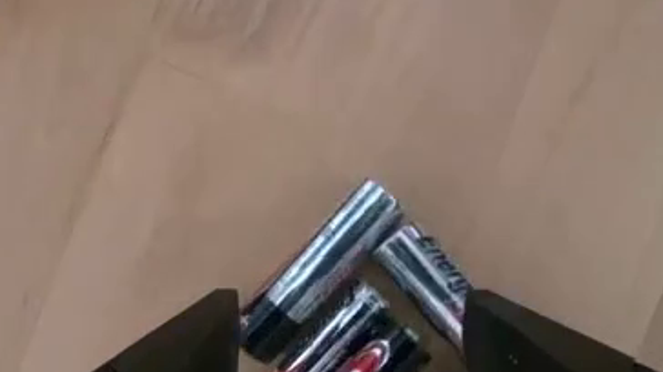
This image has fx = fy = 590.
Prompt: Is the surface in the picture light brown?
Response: Yes, it's light brown.

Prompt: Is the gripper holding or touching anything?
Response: Its dark fingers are on either side of a few batteries, but it isn't clear whether they are touching them.

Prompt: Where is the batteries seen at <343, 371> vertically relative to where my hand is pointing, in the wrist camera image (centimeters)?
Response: down: 2.8

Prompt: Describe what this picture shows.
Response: A few silver and black batteries lie close together on a light brown wooden surface, between two dark gripper fingers at the bottom of the view.

